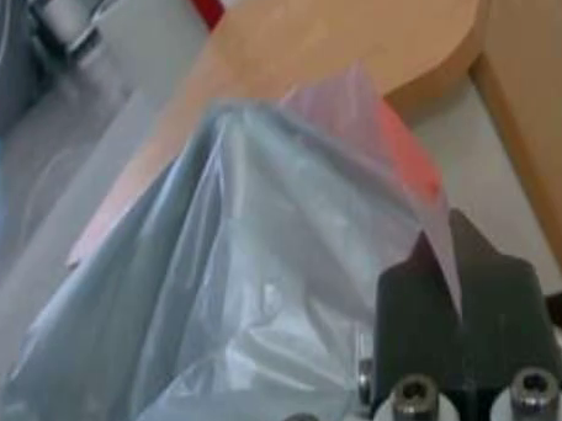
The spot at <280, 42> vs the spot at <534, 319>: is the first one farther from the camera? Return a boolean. true
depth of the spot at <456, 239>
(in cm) About 13.0cm from the camera.
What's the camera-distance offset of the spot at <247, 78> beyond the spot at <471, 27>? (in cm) About 22.3cm.
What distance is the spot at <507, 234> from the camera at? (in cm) 39.7cm or so.
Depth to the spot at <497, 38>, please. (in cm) Roughly 33.8cm from the viewpoint.
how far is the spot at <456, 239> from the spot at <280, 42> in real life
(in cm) Around 42.9cm.
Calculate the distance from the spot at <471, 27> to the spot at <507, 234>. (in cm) It comes to 12.9cm.
